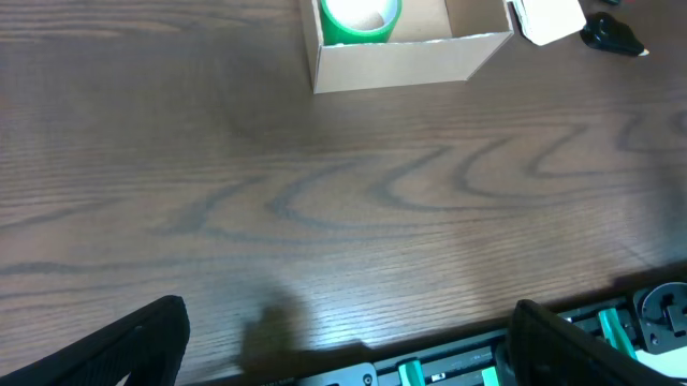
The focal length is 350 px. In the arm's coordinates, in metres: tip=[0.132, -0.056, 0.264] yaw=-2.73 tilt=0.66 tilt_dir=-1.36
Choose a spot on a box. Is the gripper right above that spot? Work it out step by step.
Box: at (409, 60)
Spot straight below the gripper: (304, 273)
Offset right in the image ≈ 0.096 m
Offset up in the image ≈ 0.211 m
Image right, in the arm's axes = (cos(yaw), sin(yaw)) = (cos(-2.73), sin(-2.73)) = (-0.916, -0.400)
Image up, in the arm's axes = (-sin(yaw), cos(yaw)) = (0.400, -0.916)
Move = offset right · image right + offset up · image up = 0.096 · (-0.916, -0.400) + 0.211 · (0.400, -0.916) = (-0.004, -0.232) m
Goal = tip + move = (0.132, -0.056) + (-0.004, -0.232) = (0.128, -0.288) m
Length of the move = √((-0.004)² + (-0.232)²) = 0.232 m
Lined up (within 0.02 m)? 0.232 ≥ 0.02, so no
